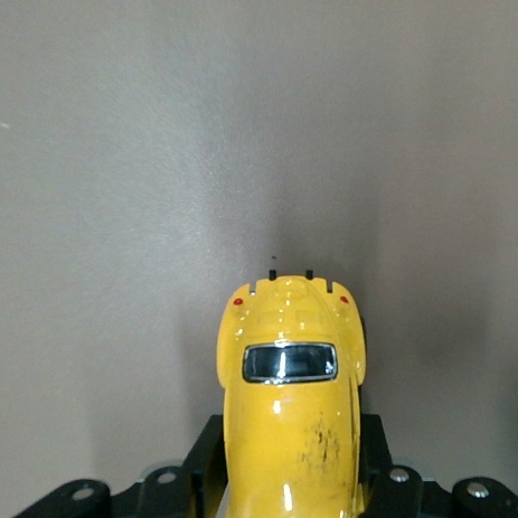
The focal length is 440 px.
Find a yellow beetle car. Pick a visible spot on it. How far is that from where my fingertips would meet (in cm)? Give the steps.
Where the fingertips would meet: pixel (293, 437), depth ≈ 16.4 cm
Yellow beetle car: pixel (291, 338), depth ≈ 12.9 cm
Ahead = object depth - fingertip depth = 12.9 - 16.4 = -3.5 cm
Right of the fingertips ≈ 0.2 cm
Down from the fingertips ≈ -4.3 cm
Straight-line distance = √(ahead² + right² + down²) = √((-3.5)² + 0.2² + (-4.3)²) = 5.5 cm
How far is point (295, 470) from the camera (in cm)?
12.1
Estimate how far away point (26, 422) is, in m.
0.198
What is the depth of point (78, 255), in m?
0.192
